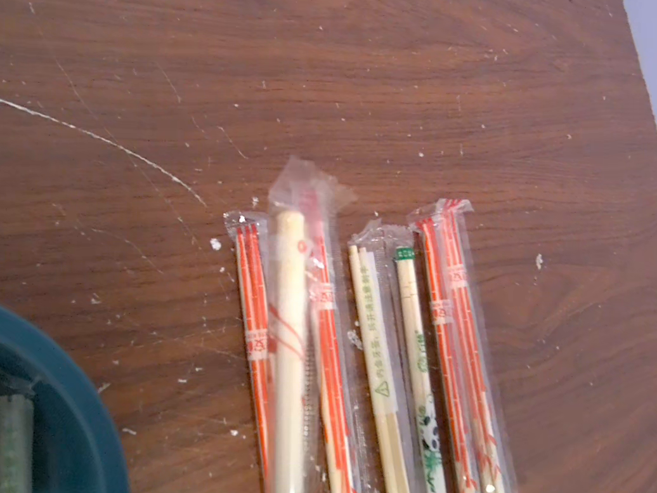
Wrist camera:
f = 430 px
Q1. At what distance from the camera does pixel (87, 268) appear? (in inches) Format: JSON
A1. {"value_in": 5.8}

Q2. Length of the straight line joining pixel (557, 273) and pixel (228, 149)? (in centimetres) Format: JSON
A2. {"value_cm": 23.6}

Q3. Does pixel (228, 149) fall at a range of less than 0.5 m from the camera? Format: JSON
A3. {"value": true}

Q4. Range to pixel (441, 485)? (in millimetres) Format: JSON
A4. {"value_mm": 212}

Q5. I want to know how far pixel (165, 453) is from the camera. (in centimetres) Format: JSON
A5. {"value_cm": 14.8}

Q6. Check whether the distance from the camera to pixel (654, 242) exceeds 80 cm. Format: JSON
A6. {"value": false}

